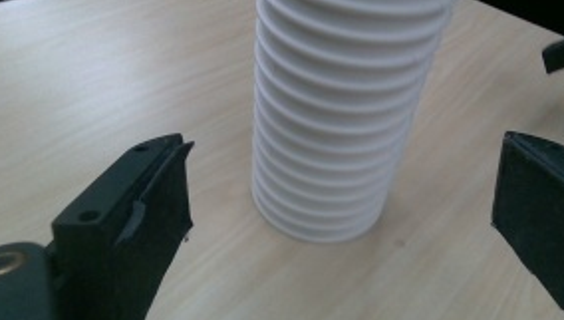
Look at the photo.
The camera depth at the point at (300, 124) is 20 centimetres.
As far as I can tell, the point at (120, 269) is 7 centimetres from the camera.
From the viewpoint of this photo, the point at (153, 247) is 8 centimetres away.
The point at (120, 269) and the point at (112, 158) sit about 25 centimetres from each other.
The point at (445, 46) is at a depth of 45 centimetres.
